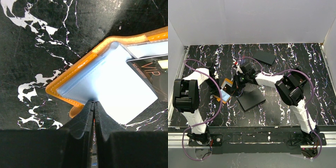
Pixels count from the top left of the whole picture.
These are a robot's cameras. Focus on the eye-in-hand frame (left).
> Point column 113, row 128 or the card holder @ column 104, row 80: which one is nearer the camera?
point column 113, row 128
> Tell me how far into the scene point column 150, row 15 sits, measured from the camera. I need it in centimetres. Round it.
roughly 9 centimetres
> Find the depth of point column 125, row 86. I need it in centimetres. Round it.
roughly 13 centimetres
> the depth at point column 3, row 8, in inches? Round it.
roughly 3 inches
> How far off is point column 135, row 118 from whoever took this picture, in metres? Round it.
roughly 0.21 metres
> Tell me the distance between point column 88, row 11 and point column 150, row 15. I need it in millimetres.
roughly 40 millimetres
